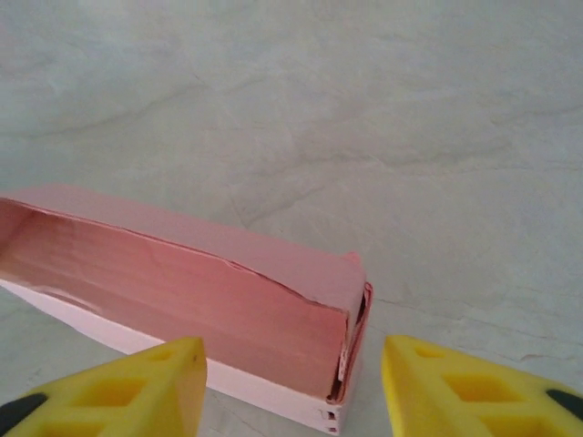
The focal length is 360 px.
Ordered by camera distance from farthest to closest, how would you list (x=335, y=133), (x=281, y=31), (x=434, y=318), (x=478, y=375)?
(x=281, y=31), (x=335, y=133), (x=434, y=318), (x=478, y=375)

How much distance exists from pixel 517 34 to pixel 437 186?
18.7cm

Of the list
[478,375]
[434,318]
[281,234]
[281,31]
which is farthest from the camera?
[281,31]

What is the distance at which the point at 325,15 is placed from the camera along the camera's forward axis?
37.4cm

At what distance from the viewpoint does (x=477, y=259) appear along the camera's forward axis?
220mm

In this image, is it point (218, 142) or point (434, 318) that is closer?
point (434, 318)

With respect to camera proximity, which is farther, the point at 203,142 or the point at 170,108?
the point at 170,108

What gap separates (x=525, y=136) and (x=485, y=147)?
30 mm

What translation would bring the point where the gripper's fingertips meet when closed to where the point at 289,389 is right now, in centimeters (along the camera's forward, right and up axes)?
(1.1, -0.1, -1.5)

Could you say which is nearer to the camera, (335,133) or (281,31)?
(335,133)

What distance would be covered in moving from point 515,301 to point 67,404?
0.222 metres

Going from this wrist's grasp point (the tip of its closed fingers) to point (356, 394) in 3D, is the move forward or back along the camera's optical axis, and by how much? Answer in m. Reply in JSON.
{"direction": "forward", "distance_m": 0.100}

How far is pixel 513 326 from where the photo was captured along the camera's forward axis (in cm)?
19.8

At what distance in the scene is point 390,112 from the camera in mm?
292

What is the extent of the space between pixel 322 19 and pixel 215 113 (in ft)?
0.524

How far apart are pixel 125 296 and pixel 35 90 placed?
373mm

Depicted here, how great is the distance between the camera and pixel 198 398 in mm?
88

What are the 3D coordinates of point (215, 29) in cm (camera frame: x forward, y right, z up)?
(39.1, -7.9, 20.9)

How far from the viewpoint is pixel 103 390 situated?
0.071 m

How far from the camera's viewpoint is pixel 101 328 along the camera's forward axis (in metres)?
0.149

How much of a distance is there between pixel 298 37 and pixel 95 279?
31.8 cm

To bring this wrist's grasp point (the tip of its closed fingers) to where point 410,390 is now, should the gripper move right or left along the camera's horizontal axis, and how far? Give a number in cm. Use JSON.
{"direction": "right", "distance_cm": 2.4}

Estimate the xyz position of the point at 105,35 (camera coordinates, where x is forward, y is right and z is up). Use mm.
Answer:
(421, -216, 220)

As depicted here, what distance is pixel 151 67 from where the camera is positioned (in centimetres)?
37.3

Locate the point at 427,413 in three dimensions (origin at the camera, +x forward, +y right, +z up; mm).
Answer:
(64, 25, -35)

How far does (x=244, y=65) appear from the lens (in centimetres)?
35.2

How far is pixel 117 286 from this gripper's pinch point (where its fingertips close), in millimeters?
76
